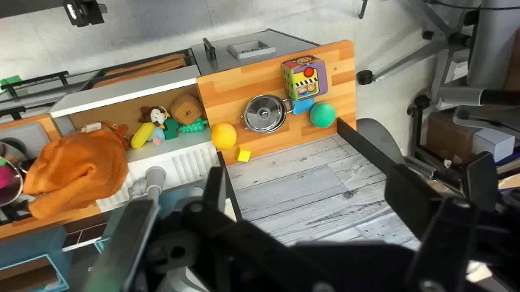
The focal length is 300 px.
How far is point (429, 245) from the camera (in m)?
0.082
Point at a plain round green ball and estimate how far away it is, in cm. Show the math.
Location: (323, 115)
Edge pixels: (309, 115), (336, 115)
Apparent size = 336 - 309 = 27 px
Physical size ≈ 6.5 cm
Depth = focal length * physical size / apparent size = 300 * 6.5 / 27 = 72.2 cm
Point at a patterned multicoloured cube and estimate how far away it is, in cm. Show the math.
Location: (304, 79)
Edge pixels: (301, 56), (309, 99)
Apparent size = sqrt((309 - 301)^2 + (99 - 56)^2) = 44 px
Physical size ≈ 10.3 cm
Depth = focal length * physical size / apparent size = 300 * 10.3 / 44 = 70.2 cm
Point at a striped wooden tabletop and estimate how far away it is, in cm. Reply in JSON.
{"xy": [227, 91], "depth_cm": 70.3}
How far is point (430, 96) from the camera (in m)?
1.517
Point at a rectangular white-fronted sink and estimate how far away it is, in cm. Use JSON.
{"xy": [126, 93], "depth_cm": 68.2}
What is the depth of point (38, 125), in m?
0.644
